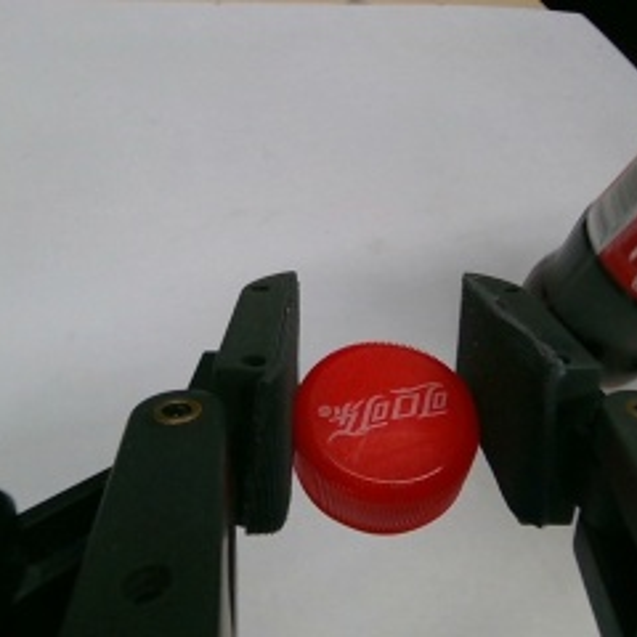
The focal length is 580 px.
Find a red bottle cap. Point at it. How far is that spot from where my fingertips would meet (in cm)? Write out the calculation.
Where the fingertips would meet: pixel (392, 351), depth ≈ 11.2 cm
Red bottle cap: pixel (386, 431), depth ≈ 9.1 cm
Ahead = object depth - fingertip depth = 9.1 - 11.2 = -2.1 cm
Right of the fingertips ≈ -0.3 cm
Down from the fingertips ≈ 1.1 cm
Straight-line distance = sqrt(ahead^2 + right^2 + down^2) = sqrt((-2.1)^2 + (-0.3)^2 + 1.1^2) = 2.4 cm
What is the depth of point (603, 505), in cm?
7.5
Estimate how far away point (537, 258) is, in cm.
35.1
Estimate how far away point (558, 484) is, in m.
0.081
